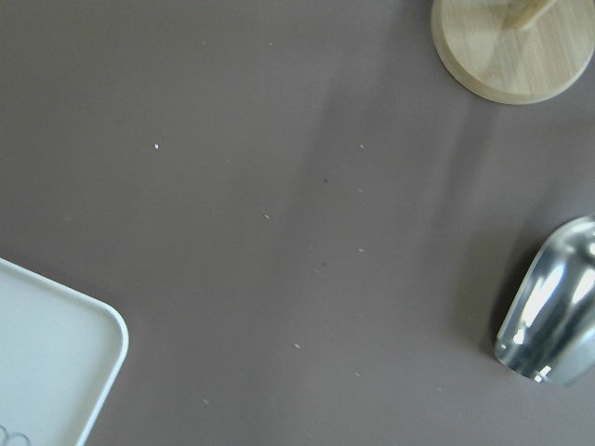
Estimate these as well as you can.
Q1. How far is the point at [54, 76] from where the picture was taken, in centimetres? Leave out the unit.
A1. 37.6

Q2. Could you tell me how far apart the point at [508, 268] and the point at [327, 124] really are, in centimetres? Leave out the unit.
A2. 19.8

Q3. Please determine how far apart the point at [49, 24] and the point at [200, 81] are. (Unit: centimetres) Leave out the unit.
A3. 14.5

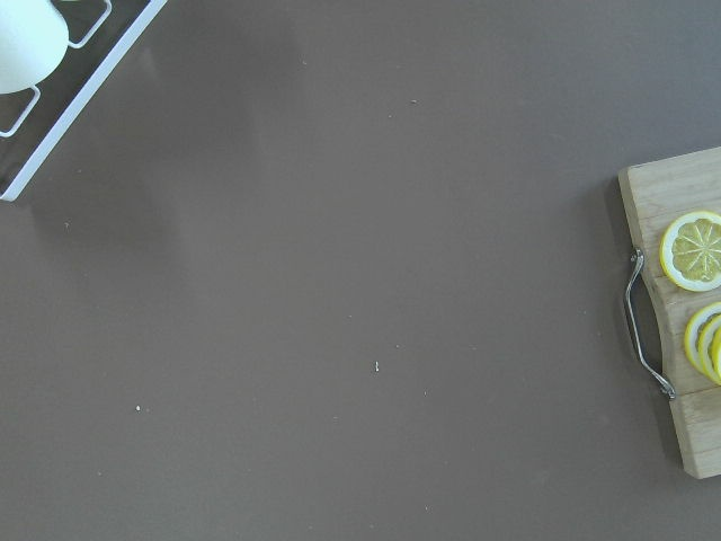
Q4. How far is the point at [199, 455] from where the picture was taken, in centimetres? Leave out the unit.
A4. 40.7

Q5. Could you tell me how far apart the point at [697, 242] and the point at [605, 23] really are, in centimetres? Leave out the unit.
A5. 18.4

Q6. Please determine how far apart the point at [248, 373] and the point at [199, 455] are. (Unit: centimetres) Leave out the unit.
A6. 7.4

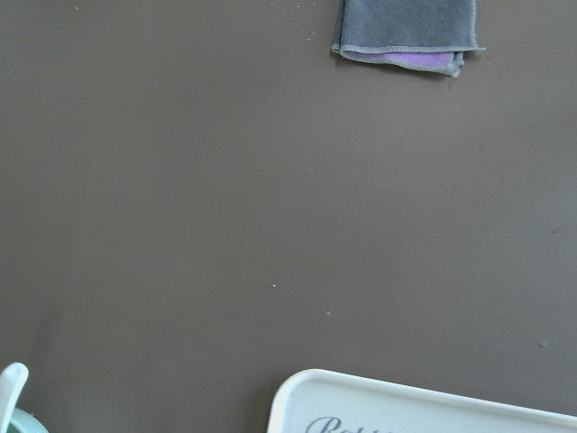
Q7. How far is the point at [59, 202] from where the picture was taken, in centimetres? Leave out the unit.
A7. 39.5

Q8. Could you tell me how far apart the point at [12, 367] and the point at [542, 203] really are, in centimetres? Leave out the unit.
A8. 43.3

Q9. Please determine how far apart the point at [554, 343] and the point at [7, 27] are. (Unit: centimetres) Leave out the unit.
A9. 61.0

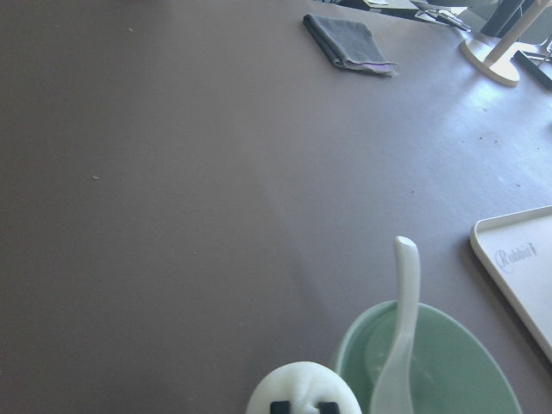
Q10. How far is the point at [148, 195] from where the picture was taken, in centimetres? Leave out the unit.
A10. 31.3

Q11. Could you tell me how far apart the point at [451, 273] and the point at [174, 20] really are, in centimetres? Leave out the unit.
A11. 42.6

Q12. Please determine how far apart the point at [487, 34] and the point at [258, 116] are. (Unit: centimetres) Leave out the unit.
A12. 88.8

